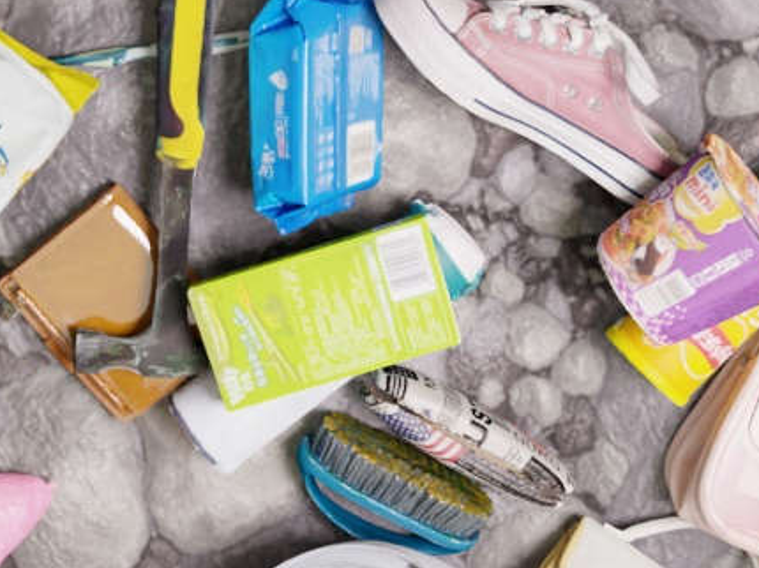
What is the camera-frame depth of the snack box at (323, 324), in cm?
101.8
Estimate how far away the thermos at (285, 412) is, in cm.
107.0
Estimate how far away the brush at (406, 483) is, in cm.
111.2
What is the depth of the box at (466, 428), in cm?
110.0
